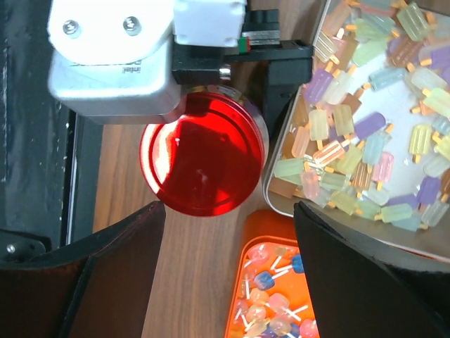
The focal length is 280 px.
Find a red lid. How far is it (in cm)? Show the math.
Location: (202, 160)
Opposite edges: (156, 193), (252, 119)
Span in pixels = √((252 - 156)² + (193 - 119)²) = 121 px
Physical span ≈ 6.1 cm
Depth = focal length × physical span / span in pixels = 280 × 6.1 / 121 = 14.1 cm
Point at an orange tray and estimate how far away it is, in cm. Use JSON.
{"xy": [268, 228], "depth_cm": 24.8}
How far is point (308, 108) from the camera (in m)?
0.243
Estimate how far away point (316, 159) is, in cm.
25.6
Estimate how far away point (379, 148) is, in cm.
25.4
